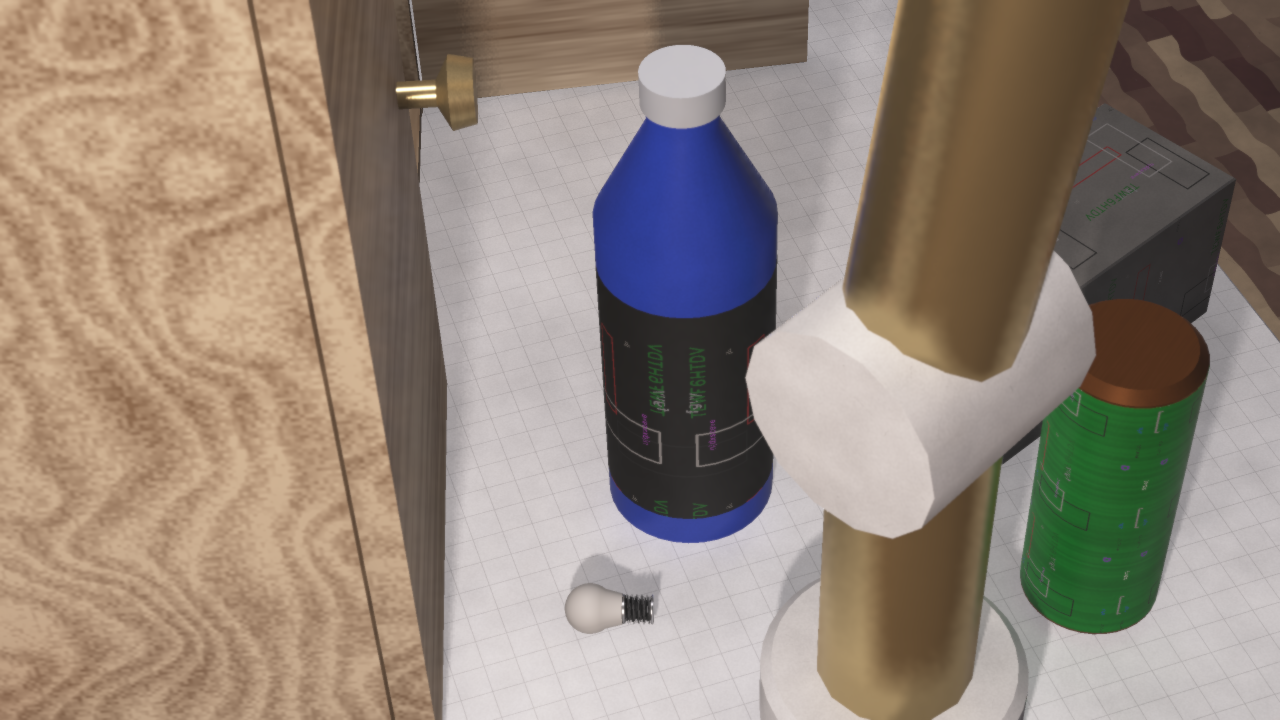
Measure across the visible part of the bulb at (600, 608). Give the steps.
Physical size: about 3.4 cm
Edges: (565, 608), (653, 608)
Size in pixels = 653 - 565 = 88 px
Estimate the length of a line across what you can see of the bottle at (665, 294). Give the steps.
Physical size: about 6.6 cm
Edges: (597, 294), (776, 294)
Size in pixels = 776 - 597 = 179 px
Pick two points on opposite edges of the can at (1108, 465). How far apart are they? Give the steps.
Physical size: about 5.2 cm
Edges: (1038, 449), (1182, 482)
Size in pixels = sqrt((1182 - 1038)^2 + (482 - 449)^2) = 148 px
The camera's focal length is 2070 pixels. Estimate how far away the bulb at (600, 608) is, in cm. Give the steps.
Distance from the camera = focal length * physical size / size in pixels = 2070 * 3.4 / 88 = 80.0 cm
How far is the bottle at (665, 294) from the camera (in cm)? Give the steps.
Distance from the camera = focal length * physical size / size in pixels = 2070 * 6.6 / 179 = 76.3 cm
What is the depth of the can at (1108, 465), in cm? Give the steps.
Distance from the camera = focal length * physical size / size in pixels = 2070 * 5.2 / 148 = 72.7 cm
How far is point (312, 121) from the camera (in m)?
0.551
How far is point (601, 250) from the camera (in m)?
0.749
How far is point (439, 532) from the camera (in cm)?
81.3
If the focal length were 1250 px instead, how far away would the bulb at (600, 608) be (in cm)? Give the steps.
Distance from the camera = focal length * physical size / size in pixels = 1250 * 3.4 / 88 = 48.3 cm
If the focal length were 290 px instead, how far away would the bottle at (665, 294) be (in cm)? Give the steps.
Distance from the camera = focal length * physical size / size in pixels = 290 * 6.6 / 179 = 10.7 cm
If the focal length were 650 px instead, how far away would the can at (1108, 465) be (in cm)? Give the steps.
Distance from the camera = focal length * physical size / size in pixels = 650 * 5.2 / 148 = 22.8 cm
